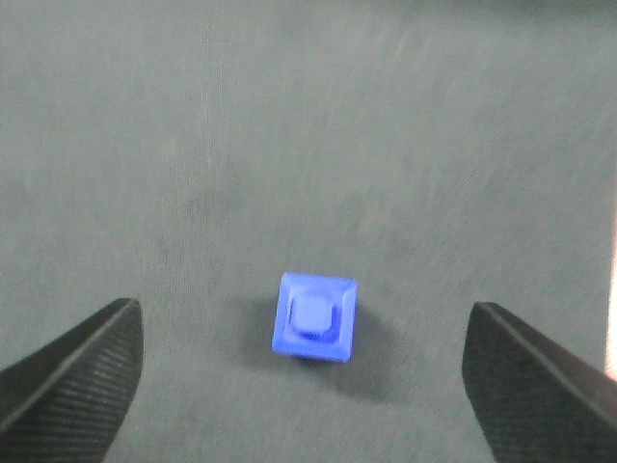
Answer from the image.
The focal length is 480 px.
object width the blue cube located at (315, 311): 0.045 meters.
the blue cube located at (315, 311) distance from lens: 0.264 meters.
